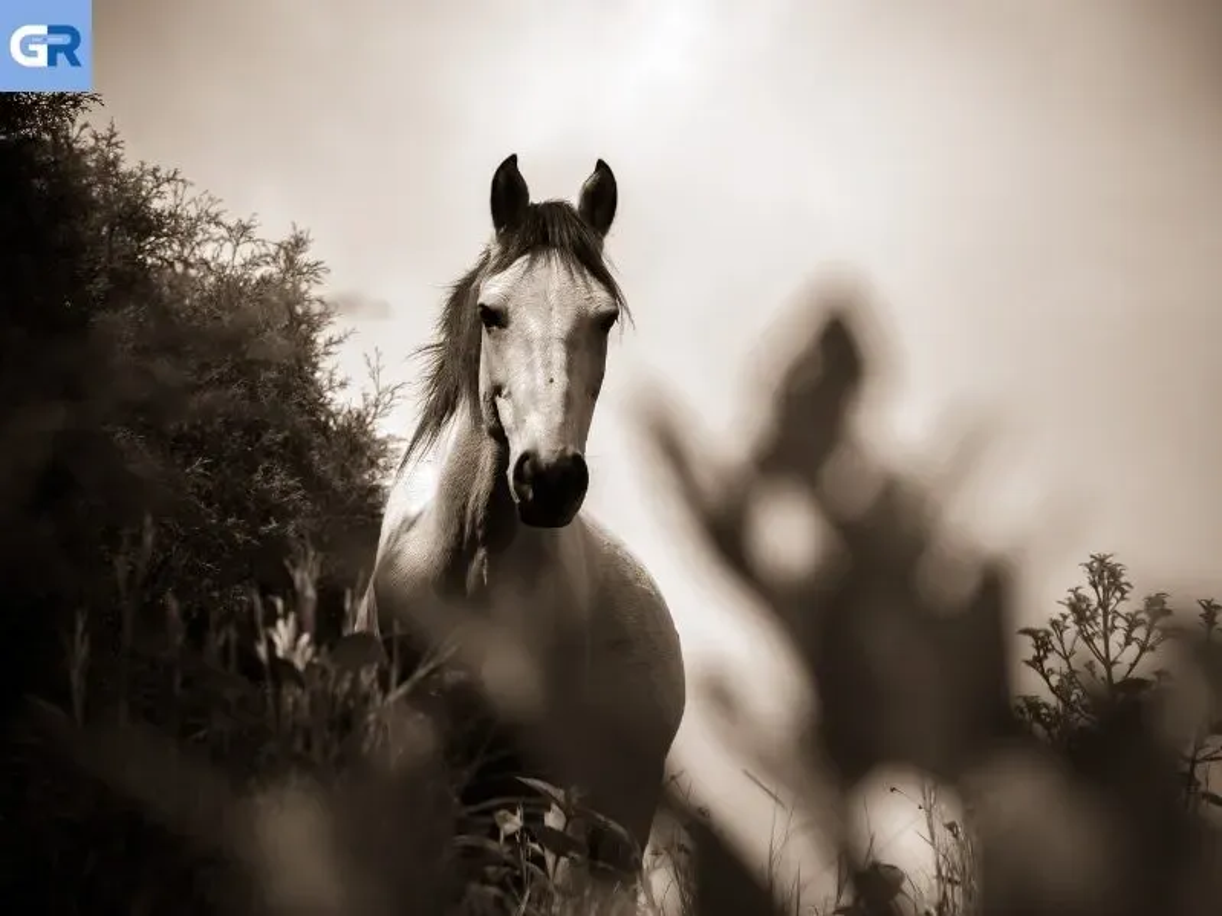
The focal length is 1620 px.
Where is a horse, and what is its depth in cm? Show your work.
Location: (536, 509)
Endpoints: (499, 167), (591, 858)
Apparent size = sqrt((591 - 499)^2 + (858 - 167)^2) = 697 px
True size: about 140.0 cm
Depth = focal length * true size / apparent size = 1620 * 140.0 / 697 = 325.4 cm
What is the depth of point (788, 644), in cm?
155.5
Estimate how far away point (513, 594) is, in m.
3.156
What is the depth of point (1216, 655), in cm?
154.2
